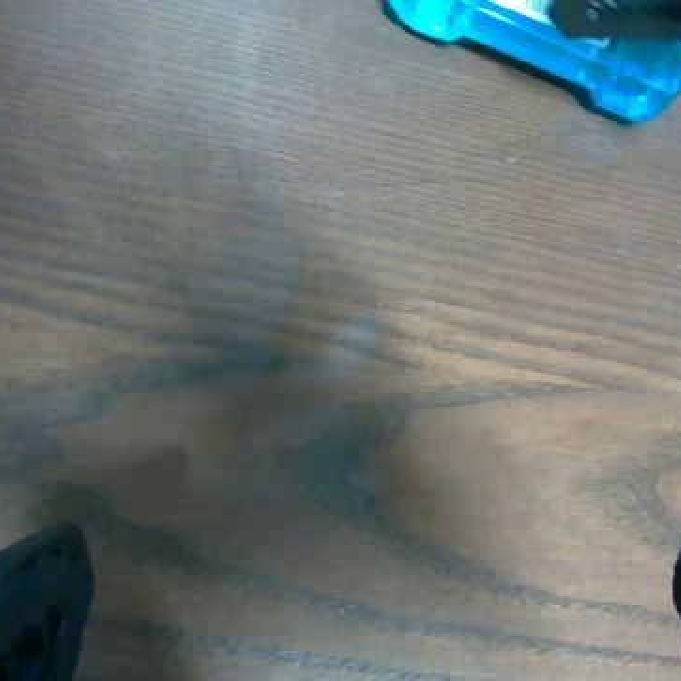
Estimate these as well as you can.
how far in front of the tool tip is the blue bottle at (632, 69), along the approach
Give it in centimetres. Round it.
20cm.
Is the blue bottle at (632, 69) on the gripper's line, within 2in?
No.
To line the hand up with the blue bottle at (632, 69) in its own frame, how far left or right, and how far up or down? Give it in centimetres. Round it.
11cm right; 6cm up.
